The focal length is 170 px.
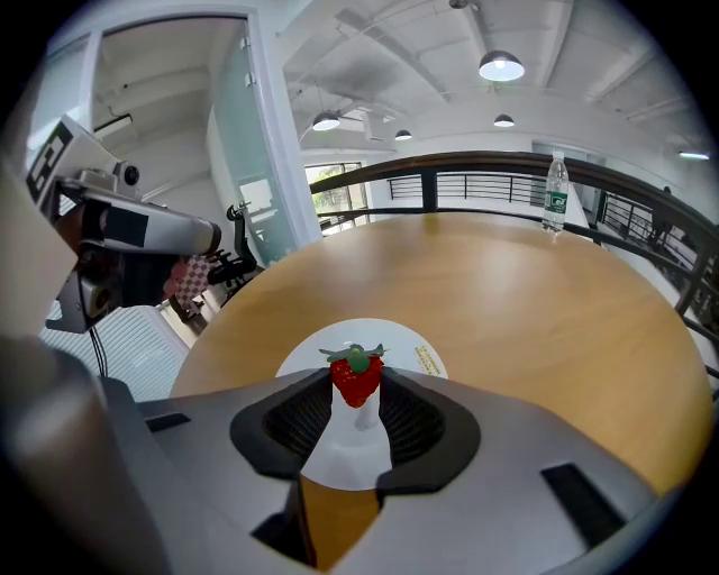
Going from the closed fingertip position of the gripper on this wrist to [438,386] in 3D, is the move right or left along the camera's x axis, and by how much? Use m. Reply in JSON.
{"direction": "right", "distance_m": 0.043}

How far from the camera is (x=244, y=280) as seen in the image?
190.7cm

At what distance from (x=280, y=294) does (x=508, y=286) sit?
37.6 centimetres

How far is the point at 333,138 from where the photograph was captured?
3.719 m

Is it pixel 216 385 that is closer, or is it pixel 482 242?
pixel 216 385

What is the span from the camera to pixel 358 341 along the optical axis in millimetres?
171

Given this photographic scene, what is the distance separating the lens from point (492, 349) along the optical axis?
0.442 feet

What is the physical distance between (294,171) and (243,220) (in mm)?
1055

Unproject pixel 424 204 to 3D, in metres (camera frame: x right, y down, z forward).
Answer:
(0.288, -0.349, 0.684)

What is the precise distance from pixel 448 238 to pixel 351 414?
0.404 meters

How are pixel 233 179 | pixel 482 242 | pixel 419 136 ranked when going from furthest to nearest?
1. pixel 419 136
2. pixel 233 179
3. pixel 482 242

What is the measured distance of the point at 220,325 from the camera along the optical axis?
25.2 cm

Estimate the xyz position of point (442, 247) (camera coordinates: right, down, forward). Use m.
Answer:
(0.179, -0.078, 0.339)

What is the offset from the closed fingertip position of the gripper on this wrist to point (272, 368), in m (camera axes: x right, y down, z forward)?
(-0.088, 0.041, 0.058)

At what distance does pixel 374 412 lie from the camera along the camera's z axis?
11.6 centimetres

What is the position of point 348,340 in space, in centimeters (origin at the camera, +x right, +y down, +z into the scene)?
(-1.1, 6.0, 17.4)

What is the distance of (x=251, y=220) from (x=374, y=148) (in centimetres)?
525.1

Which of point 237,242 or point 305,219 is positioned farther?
point 237,242

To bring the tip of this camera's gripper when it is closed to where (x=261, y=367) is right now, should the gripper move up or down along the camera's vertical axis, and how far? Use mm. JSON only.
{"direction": "down", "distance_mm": 43}

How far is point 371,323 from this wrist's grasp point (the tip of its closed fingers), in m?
0.086

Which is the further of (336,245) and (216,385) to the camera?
(336,245)

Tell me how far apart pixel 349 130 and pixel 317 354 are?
229.04 inches

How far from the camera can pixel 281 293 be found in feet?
0.994

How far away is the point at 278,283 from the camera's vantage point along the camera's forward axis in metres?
0.345

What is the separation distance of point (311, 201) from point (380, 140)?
382.7cm

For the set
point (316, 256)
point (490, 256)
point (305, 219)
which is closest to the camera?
point (490, 256)

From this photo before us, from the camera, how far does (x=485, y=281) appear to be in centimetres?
22.1
